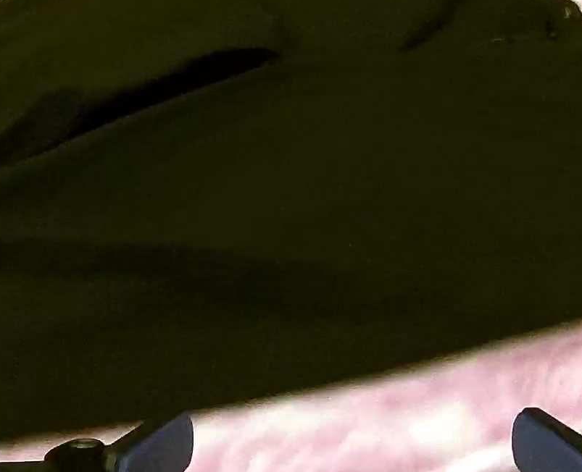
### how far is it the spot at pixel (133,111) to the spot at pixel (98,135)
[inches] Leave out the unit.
1.2

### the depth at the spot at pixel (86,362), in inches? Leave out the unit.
11.7

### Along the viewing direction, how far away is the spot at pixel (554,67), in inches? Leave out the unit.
14.6

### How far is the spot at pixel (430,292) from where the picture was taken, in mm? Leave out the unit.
300

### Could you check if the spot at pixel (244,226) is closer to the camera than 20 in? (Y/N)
Y.

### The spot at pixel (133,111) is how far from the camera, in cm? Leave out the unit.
36.5

